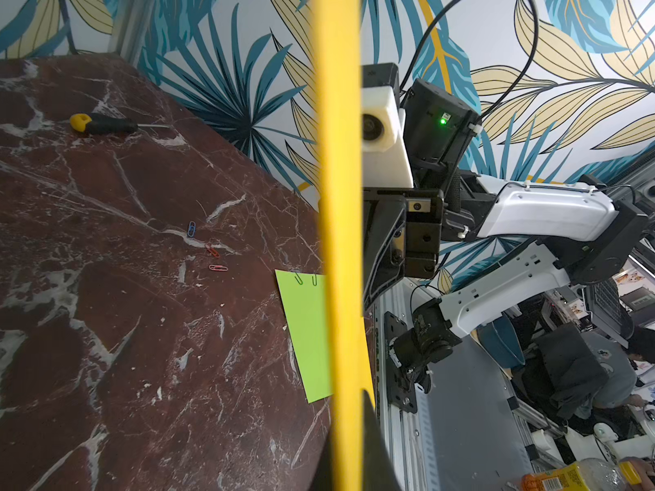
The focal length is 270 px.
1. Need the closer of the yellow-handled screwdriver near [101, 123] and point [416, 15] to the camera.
The closer one is the yellow-handled screwdriver near [101, 123].
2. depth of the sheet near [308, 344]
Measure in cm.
Estimated at 45.7 centimeters.
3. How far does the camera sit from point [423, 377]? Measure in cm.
Approximately 58.3 centimeters.
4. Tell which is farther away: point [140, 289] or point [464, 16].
Point [464, 16] is more distant.
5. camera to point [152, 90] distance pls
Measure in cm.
59.7 centimeters.
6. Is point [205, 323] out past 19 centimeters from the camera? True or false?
true
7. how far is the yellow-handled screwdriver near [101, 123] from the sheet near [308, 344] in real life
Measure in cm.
Around 43.8 centimeters, point to point.
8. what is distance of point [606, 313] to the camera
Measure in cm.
Point [606, 313] sits about 64.8 centimeters away.
